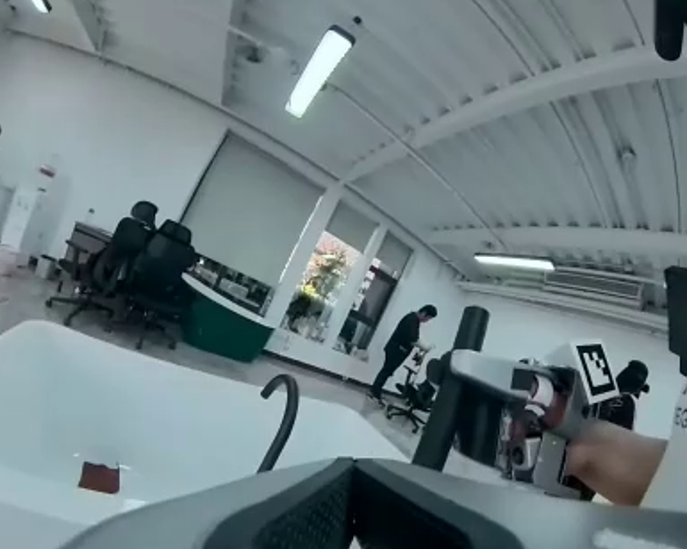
point [186, 325] depth estimate	256 centimetres
point [536, 396] distance from point [302, 437]	113 centimetres
point [156, 287] distance from lens	234 centimetres
distance between point [257, 118] and point [198, 476]	365 centimetres
point [302, 437] depth value	105 centimetres
viewer distance to point [198, 476]	79 centimetres
point [416, 205] distance from viewpoint	384 centimetres
depth separation point [536, 396] to point [257, 118]	297 centimetres
